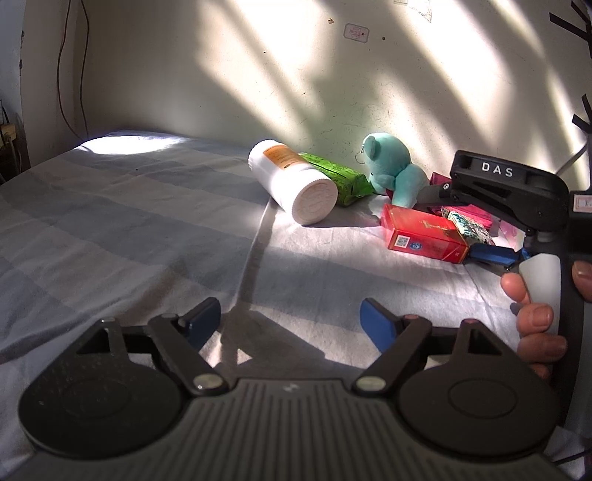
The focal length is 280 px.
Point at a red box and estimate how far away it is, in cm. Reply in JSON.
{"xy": [411, 231], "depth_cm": 23.5}
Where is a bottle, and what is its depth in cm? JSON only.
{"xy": [303, 191], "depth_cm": 23.4}
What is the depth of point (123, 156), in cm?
33.7
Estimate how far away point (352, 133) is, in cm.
39.0
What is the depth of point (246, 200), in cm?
28.2
